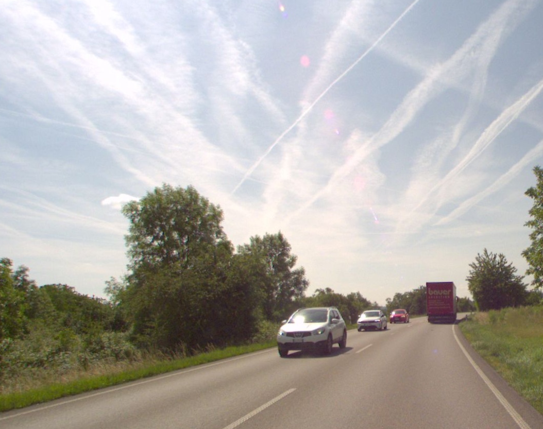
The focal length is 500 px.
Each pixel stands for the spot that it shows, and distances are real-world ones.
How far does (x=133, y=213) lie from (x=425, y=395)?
30631 millimetres

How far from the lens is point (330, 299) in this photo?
62254 millimetres

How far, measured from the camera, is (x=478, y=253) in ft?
219

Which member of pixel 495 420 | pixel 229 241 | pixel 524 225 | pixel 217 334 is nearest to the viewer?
pixel 495 420

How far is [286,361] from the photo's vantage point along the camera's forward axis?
1527cm

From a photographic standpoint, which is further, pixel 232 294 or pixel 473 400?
pixel 232 294

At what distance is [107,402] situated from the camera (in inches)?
373

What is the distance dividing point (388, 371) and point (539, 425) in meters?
6.40

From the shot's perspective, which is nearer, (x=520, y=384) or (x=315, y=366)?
(x=520, y=384)

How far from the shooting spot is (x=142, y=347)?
30953 millimetres

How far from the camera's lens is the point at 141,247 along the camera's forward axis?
37700 mm

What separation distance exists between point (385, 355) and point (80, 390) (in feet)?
28.4

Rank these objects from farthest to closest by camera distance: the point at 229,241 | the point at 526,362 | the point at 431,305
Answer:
the point at 431,305 → the point at 229,241 → the point at 526,362

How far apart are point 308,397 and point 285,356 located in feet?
29.5

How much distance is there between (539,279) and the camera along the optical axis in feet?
83.7

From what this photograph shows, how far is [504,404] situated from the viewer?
673cm

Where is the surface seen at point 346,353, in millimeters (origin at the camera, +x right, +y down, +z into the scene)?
(2566, 4706, 17050)

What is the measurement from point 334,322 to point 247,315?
10669 millimetres

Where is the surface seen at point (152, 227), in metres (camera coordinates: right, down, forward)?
(-7.08, 1.03, 35.48)

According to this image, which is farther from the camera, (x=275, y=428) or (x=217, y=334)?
(x=217, y=334)

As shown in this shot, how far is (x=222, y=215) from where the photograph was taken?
3824cm

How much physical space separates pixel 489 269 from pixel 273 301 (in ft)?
104

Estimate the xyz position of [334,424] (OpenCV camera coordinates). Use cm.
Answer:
(80, 274, 642)
